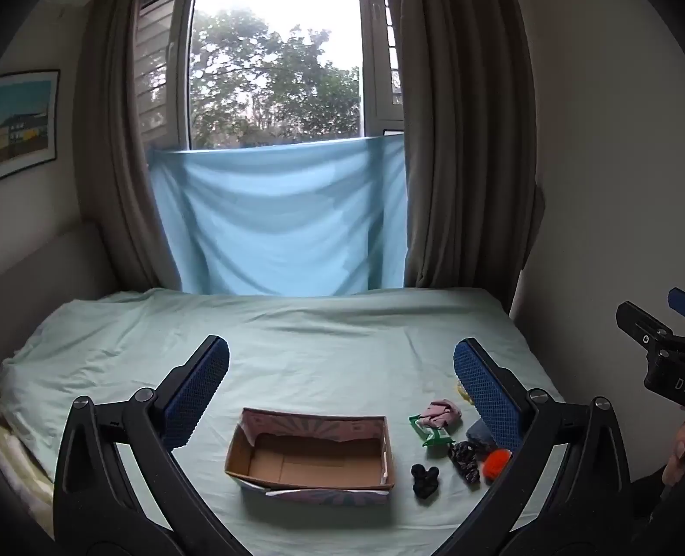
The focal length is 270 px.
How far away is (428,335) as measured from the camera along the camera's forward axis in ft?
2.444

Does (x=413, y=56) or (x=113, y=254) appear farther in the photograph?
(x=113, y=254)

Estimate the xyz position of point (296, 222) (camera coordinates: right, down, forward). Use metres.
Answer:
(-0.187, -0.225, 1.049)

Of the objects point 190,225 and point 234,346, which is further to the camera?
point 190,225

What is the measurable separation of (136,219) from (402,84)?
121.7 cm

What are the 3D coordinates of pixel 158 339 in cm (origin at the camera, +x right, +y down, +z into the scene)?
(-71.6, 24.7, 83.8)

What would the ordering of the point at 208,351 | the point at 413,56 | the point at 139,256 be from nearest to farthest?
the point at 208,351
the point at 413,56
the point at 139,256

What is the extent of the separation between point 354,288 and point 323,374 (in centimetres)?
55.6

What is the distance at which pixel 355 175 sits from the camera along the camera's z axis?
969mm

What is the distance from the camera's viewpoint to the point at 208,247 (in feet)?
3.729

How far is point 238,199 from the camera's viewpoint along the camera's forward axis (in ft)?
3.346

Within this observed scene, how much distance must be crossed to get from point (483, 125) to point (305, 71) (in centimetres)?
73.4

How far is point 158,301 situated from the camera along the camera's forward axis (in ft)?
3.388

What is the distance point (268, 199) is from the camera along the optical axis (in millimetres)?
1014

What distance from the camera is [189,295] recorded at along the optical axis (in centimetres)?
110.2

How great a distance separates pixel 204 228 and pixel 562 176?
1.472 meters

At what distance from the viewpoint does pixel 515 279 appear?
3.102 ft

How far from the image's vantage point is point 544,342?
84.4cm

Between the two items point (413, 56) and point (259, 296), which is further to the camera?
point (259, 296)

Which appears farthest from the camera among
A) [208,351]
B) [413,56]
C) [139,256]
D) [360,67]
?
[139,256]

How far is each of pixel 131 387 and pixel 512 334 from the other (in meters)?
1.212

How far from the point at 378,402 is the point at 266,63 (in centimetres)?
130.2

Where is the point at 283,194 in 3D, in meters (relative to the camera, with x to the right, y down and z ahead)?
(-0.234, -0.329, 1.004)
